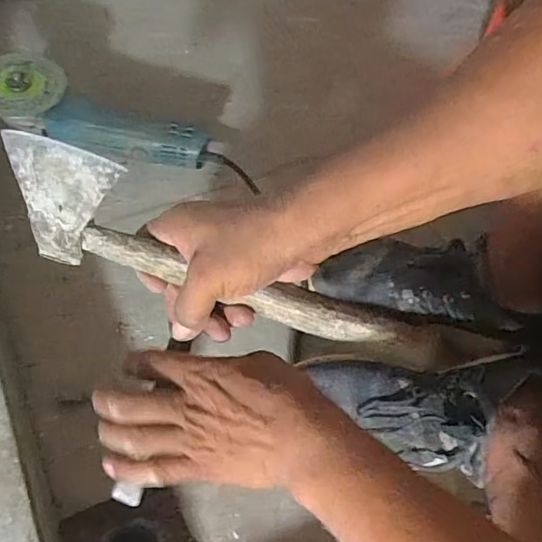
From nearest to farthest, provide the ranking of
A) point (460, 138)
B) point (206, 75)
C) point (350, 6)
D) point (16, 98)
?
point (460, 138) < point (16, 98) < point (206, 75) < point (350, 6)

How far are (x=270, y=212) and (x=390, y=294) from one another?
10.38 inches

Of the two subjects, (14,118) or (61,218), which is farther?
(14,118)

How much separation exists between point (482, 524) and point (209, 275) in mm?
204

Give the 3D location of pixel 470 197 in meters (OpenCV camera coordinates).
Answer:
(0.127, -0.047, 0.357)

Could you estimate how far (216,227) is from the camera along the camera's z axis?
13.78 inches

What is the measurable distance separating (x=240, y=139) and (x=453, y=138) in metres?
0.44

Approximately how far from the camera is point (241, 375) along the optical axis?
0.37 metres

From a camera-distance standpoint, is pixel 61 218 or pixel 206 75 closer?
pixel 61 218

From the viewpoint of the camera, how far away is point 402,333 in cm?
39.8

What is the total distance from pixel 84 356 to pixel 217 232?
0.905 ft

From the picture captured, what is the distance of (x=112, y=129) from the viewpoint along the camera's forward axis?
635 millimetres

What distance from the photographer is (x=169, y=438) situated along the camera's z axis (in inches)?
14.32

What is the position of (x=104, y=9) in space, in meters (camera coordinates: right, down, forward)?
(-0.255, -0.399, 0.808)

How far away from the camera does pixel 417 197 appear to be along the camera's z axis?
347 millimetres

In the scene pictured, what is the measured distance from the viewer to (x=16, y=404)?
50.9 centimetres

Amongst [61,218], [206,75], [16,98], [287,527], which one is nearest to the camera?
[61,218]

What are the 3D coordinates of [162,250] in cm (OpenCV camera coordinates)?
(-7.8, -1.5, 38.3)

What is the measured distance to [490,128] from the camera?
0.32 metres

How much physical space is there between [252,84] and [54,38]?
294 mm

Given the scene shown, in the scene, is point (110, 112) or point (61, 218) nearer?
point (61, 218)

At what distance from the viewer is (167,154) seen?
2.157 feet

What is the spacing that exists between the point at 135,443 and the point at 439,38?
793mm
